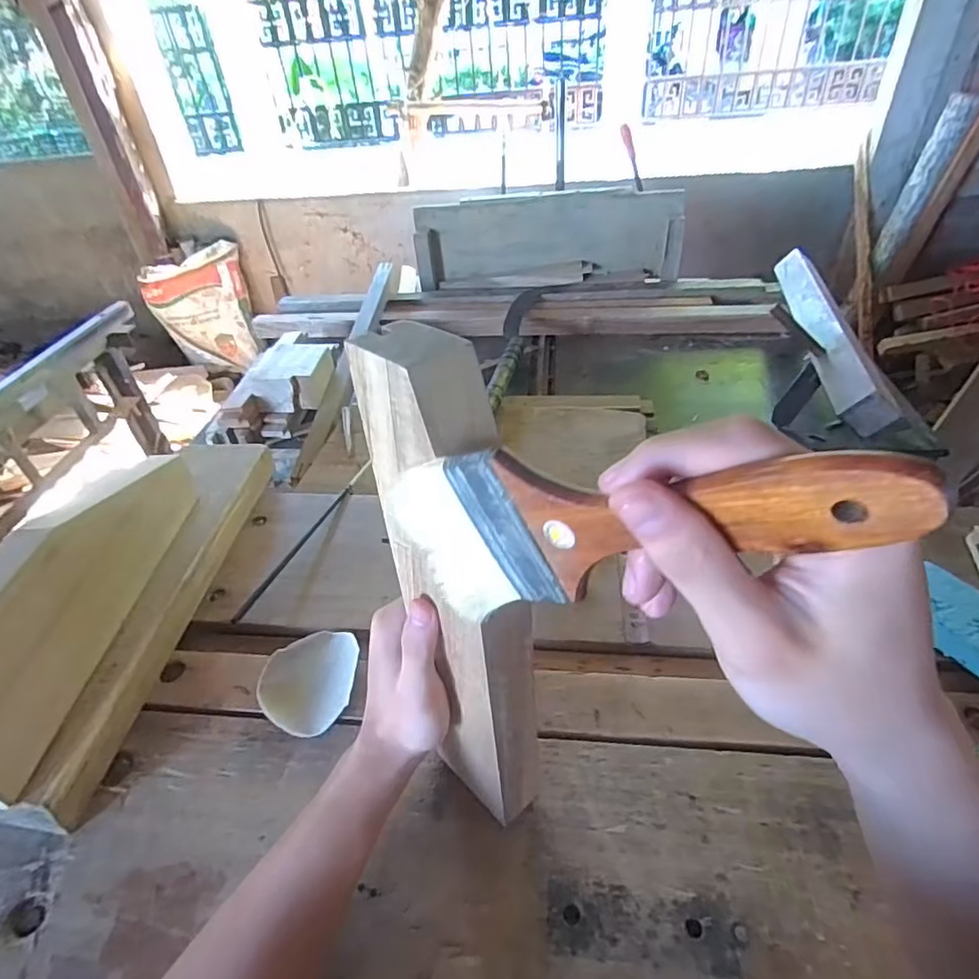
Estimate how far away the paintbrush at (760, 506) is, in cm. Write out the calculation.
Edges: (422, 556), (926, 461)
Physical span parallel to the image plane: about 17.8 cm
Apparent span = sqrt((926 - 422)^2 + (556 - 461)^2) = 513 px
Focal length: about 570 px
Distance from the camera = focal length * physical span / apparent span = 570 * 17.8 / 513 = 19.8 cm
